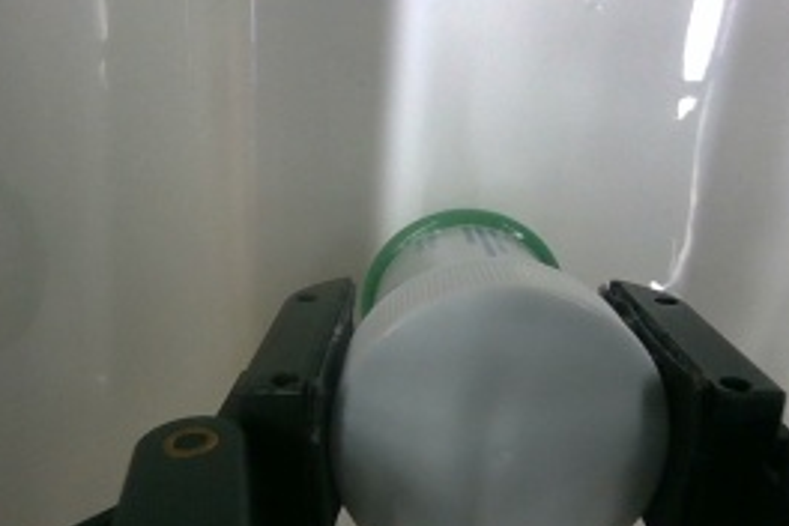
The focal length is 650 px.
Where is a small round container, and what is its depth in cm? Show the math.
Pixel: (500, 416)
Endpoints: (345, 365), (664, 445)
Apparent size = √((664 - 345)² + (445 - 365)²) = 329 px
Physical size ≈ 4.0 cm
Depth = focal length · physical size / apparent size = 650 · 4.0 / 329 = 7.9 cm
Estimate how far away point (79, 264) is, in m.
0.159
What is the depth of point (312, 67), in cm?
14.5
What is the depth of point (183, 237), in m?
0.156
